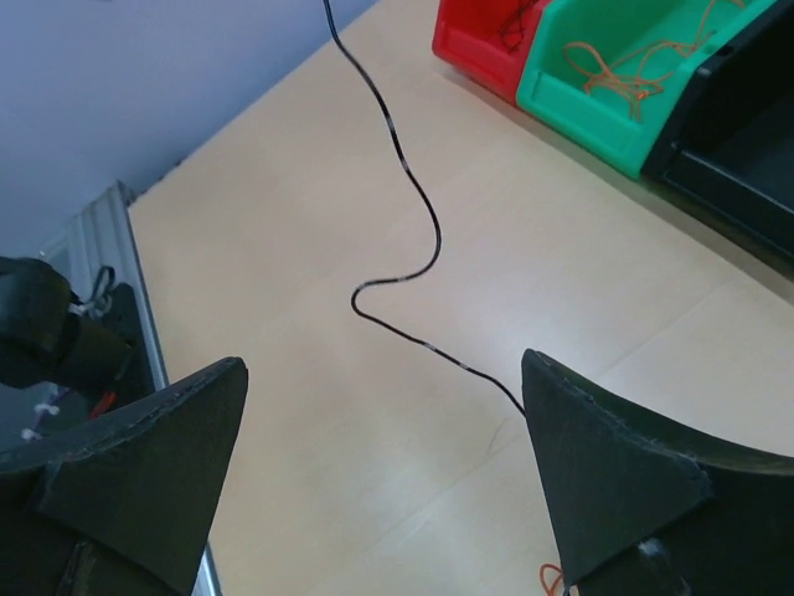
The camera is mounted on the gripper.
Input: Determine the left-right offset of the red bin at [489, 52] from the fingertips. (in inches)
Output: 3.1 in right, roughly.
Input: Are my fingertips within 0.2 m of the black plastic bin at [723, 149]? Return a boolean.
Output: False
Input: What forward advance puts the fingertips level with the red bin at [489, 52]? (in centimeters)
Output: Looks like 32.8 cm.
